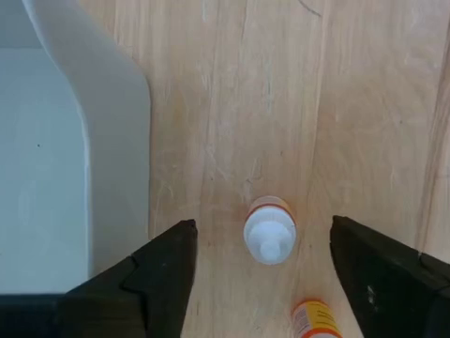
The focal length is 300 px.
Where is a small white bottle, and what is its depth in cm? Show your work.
Pixel: (269, 231)
Edge pixels: (244, 230), (295, 230)
Apparent size = 295 - 244 = 51 px
Real size: about 1.7 cm
Distance from the camera = focal length * real size / apparent size = 300 * 1.7 / 51 = 10.0 cm
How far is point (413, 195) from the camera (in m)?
0.125
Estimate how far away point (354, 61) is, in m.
0.124
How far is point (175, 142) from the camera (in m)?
0.133
